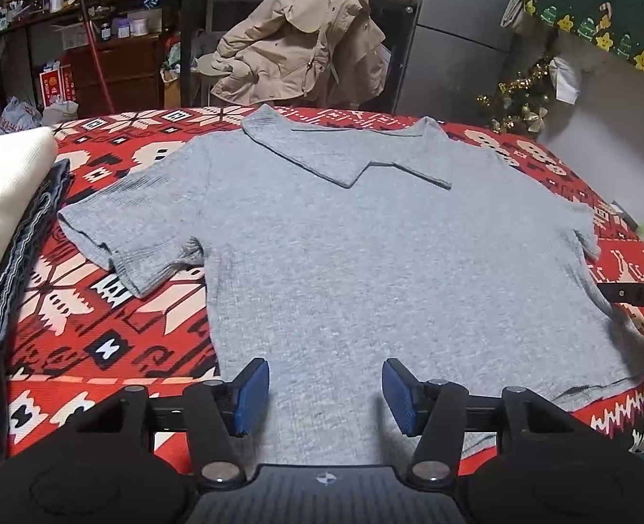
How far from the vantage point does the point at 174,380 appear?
180 millimetres

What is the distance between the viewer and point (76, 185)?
0.305 m

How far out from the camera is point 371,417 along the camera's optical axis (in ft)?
0.584

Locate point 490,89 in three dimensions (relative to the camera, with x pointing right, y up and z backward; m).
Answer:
(0.822, 0.867, -1.482)

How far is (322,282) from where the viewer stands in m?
0.248

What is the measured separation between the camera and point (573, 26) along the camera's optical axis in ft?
2.714

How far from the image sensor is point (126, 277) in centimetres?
22.2

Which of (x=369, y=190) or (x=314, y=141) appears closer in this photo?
(x=369, y=190)

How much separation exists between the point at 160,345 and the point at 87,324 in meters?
0.057

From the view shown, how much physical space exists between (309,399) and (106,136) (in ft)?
1.389

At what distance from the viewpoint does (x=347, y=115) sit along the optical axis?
1.722 feet

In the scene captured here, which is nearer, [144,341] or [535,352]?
[144,341]

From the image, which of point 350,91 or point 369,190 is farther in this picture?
point 350,91

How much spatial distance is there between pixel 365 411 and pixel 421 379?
4.3cm

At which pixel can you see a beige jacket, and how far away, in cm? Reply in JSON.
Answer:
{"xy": [299, 44], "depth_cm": 88.9}

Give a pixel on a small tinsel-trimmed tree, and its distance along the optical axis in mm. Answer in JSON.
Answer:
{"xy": [520, 97], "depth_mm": 1248}

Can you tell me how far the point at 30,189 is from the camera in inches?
8.66

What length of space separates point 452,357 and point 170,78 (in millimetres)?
1694

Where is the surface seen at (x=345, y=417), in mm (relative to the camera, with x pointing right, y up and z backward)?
(12, -82, -177)
